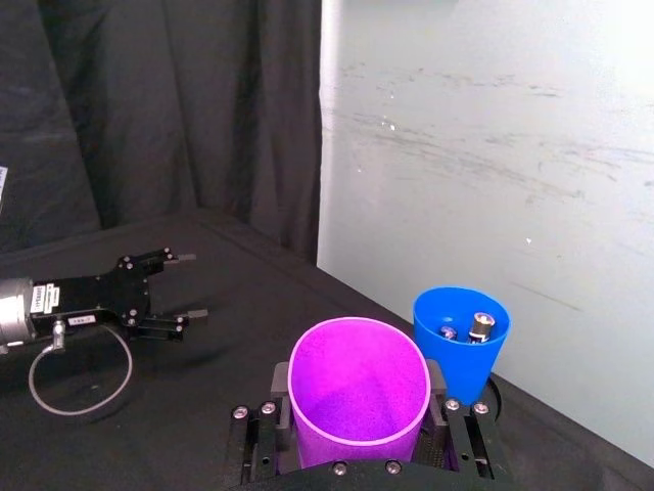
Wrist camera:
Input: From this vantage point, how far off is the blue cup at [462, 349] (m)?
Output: 0.244 meters
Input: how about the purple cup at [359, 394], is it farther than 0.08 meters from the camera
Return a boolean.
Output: true
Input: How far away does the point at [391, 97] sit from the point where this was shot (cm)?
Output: 81.1 centimeters
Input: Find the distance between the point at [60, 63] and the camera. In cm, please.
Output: 64.9 centimeters
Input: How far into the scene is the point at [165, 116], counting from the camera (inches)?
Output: 30.4 inches
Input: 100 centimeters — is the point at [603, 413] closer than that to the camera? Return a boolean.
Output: true
